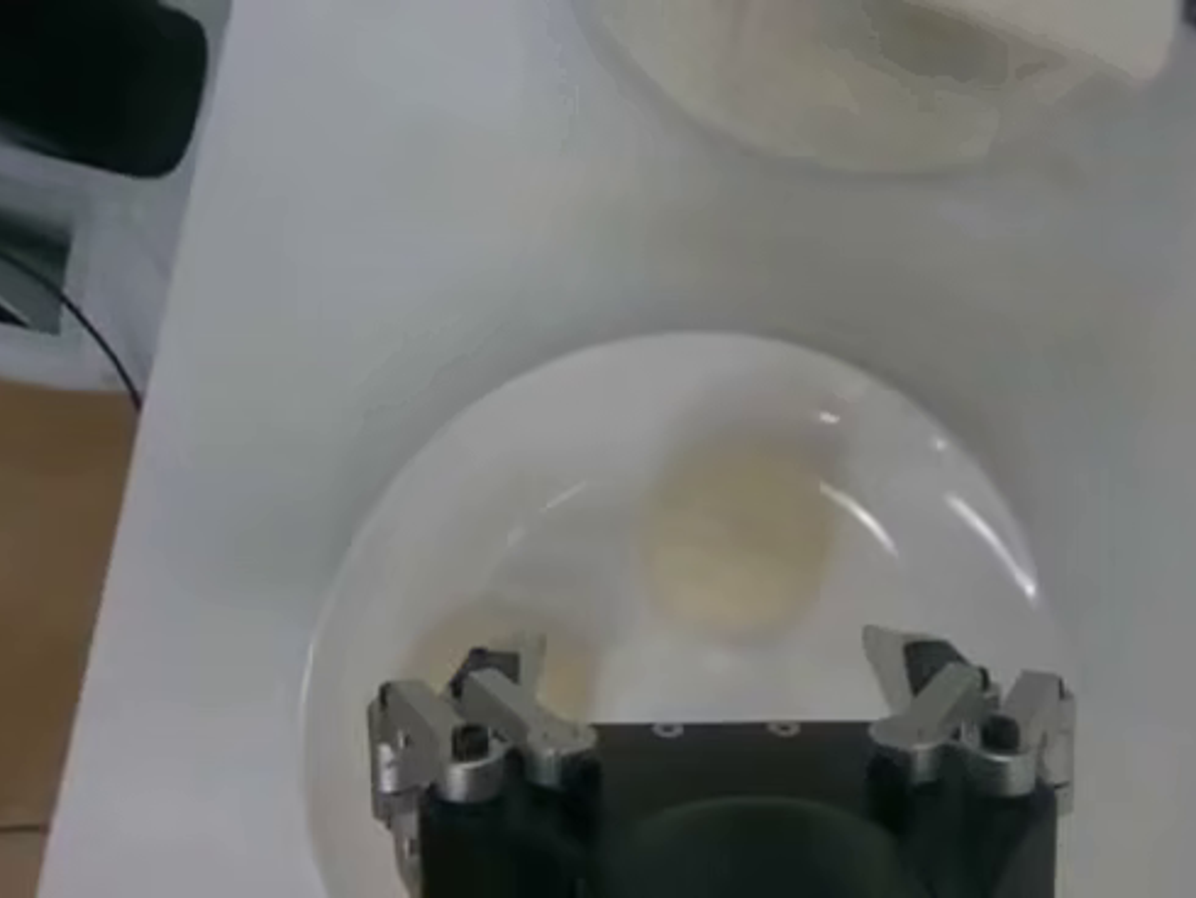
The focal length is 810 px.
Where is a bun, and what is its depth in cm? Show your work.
Pixel: (731, 538)
Endpoints: (715, 635), (760, 433)
Apparent size = sqrt((760 - 715)^2 + (635 - 433)^2) = 207 px
Actual size: about 8.9 cm
Depth = focal length * actual size / apparent size = 810 * 8.9 / 207 = 34.8 cm
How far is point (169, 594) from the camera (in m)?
0.321
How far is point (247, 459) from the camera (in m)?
0.326
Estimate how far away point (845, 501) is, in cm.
35.2
